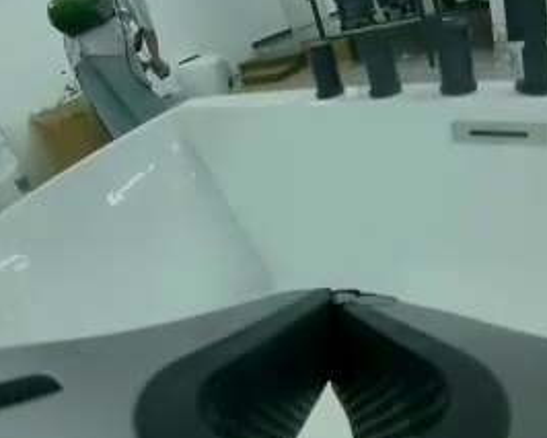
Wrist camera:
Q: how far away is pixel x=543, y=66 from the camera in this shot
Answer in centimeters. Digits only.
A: 23.0
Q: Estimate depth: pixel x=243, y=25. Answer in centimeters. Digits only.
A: 363.5
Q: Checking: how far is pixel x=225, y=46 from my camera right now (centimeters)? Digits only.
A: 355.2
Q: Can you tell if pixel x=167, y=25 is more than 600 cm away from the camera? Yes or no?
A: no
